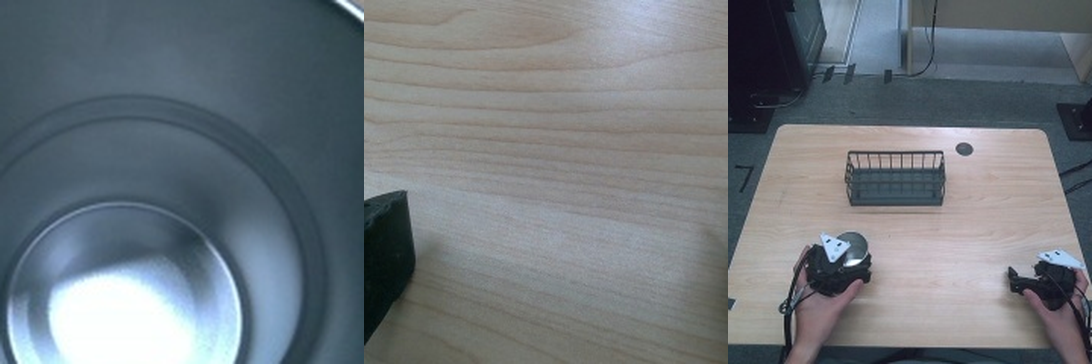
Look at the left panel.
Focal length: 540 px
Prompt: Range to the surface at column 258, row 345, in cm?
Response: 10.7 cm.

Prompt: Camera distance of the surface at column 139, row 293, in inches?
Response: The depth is 5.1 in.

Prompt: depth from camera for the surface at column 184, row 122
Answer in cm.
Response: It's about 10.4 cm away.

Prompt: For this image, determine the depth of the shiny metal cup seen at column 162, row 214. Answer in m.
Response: It's 0.135 m away.

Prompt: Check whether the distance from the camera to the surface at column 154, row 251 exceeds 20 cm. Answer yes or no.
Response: No.

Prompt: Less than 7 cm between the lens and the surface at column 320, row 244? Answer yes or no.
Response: No.

